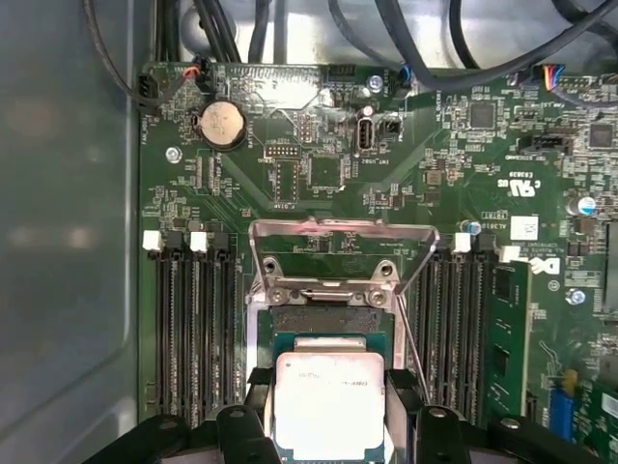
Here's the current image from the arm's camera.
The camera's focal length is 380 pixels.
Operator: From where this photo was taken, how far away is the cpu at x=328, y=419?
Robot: Roughly 14.4 centimetres from the viewpoint.
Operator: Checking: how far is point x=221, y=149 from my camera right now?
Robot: About 18.1 centimetres from the camera.
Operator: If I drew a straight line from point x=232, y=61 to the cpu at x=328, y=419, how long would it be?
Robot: 17.0 centimetres or so.
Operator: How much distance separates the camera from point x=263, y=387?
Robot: Maybe 12.5 centimetres.
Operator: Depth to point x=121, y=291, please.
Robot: Depth: 17.2 centimetres.
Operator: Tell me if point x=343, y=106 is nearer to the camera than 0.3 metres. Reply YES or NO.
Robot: YES.
